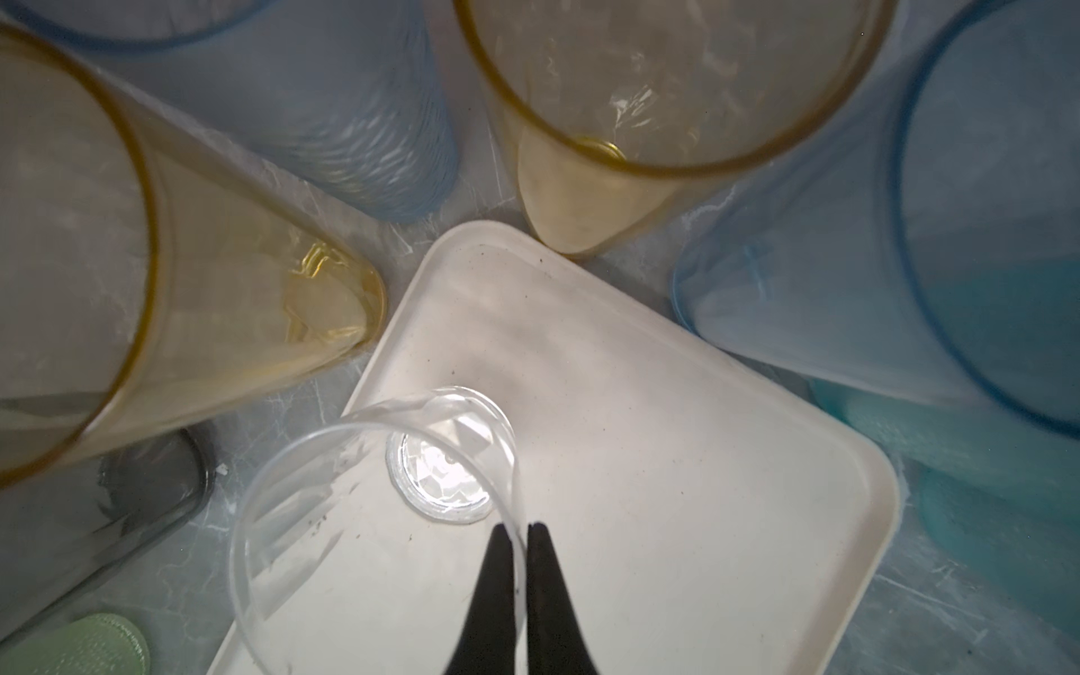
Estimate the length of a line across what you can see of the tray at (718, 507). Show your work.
Real size ≈ 27.1 cm
Opposite edges: (379, 344), (846, 622)
Size in the image = √((846 - 379)² + (622 - 344)²) = 543 px
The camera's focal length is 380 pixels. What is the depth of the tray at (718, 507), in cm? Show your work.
Depth = focal length · real size / size in the image = 380 · 27.1 / 543 = 19.0 cm
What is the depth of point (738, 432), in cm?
20.2
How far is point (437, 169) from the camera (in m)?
0.175
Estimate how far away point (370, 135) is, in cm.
11.9
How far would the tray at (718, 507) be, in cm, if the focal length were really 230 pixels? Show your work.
Depth = focal length · real size / size in the image = 230 · 27.1 / 543 = 11.5 cm
